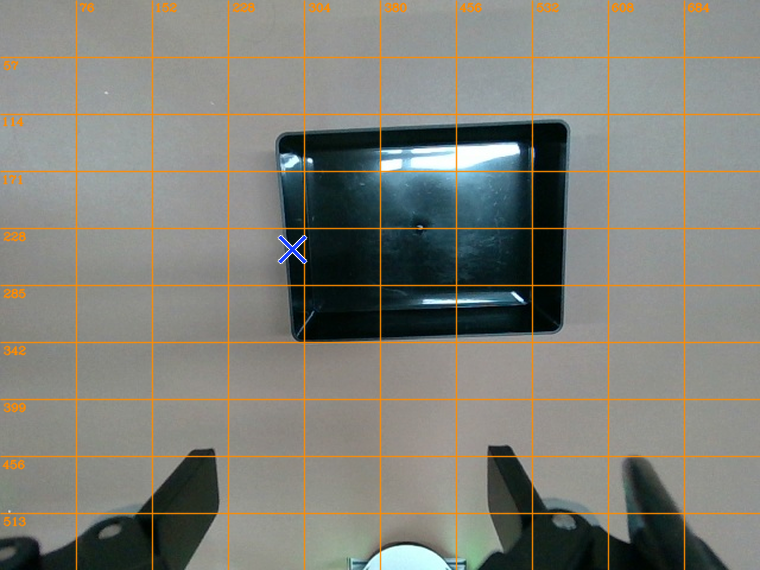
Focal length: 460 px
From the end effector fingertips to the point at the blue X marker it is 0.434 meters.
